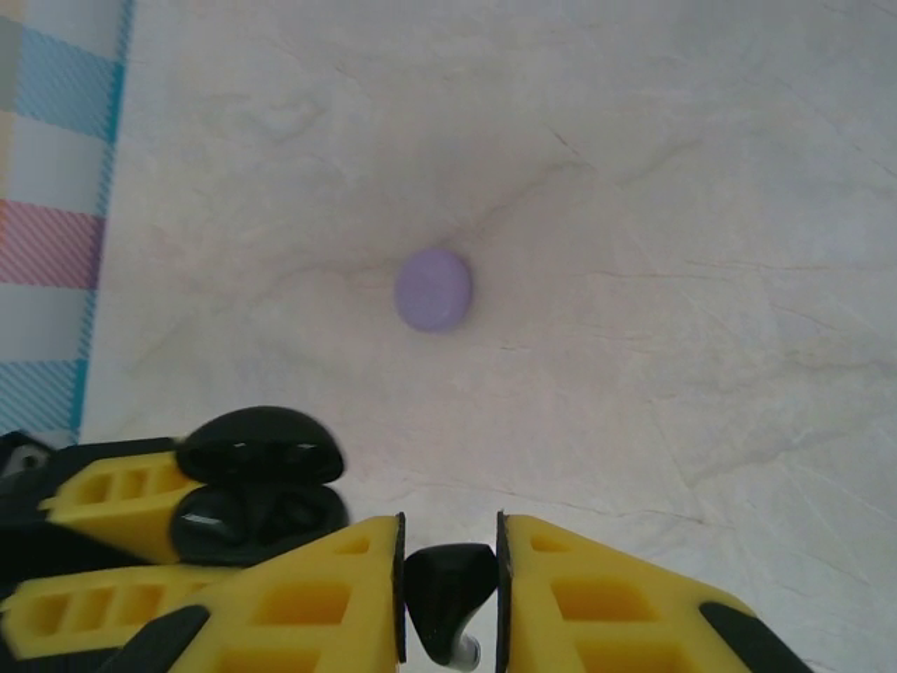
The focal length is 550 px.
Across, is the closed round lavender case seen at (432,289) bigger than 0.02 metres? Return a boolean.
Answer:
true
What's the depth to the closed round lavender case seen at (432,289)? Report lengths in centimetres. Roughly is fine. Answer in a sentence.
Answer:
The depth of the closed round lavender case seen at (432,289) is 32 centimetres.
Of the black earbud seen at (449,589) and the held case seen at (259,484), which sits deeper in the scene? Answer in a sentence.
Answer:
Depth comparison of the black earbud seen at (449,589) and the held case seen at (259,484): the farther is the held case.
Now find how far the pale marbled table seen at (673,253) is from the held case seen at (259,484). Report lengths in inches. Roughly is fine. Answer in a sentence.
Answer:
The straight-line distance between the held case seen at (259,484) and the pale marbled table seen at (673,253) is 8 inches.
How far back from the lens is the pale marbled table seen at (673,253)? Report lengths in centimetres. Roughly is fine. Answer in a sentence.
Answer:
The pale marbled table seen at (673,253) has a depth from the camera of 26 centimetres.
